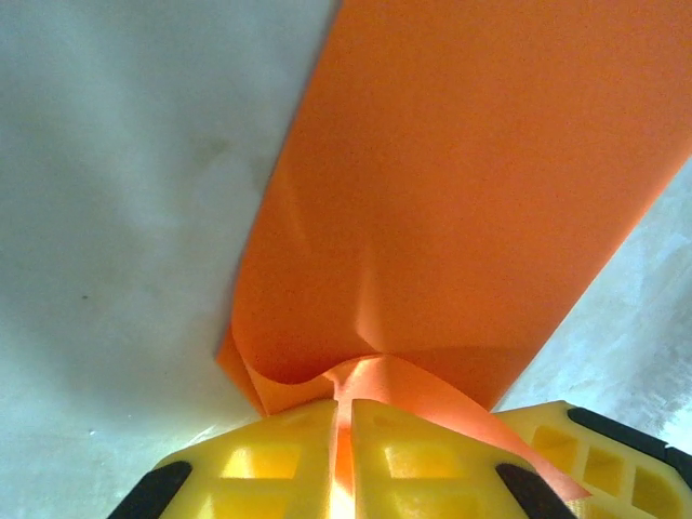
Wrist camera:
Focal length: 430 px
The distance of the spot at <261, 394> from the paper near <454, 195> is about 5.1 centimetres.
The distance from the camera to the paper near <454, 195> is 7.8 centimetres.
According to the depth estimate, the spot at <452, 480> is 5.9 centimetres from the camera.
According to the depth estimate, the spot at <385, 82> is 6.0 centimetres from the camera.
